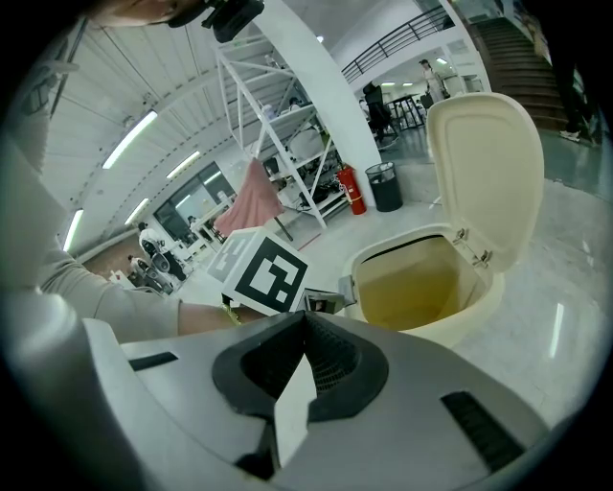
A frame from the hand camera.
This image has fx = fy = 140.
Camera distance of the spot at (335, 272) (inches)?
33.2 inches
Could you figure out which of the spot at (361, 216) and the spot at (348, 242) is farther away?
The spot at (361, 216)
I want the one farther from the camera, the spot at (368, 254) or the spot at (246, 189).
The spot at (246, 189)
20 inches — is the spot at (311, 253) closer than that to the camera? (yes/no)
No
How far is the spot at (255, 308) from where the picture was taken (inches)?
4.0 inches
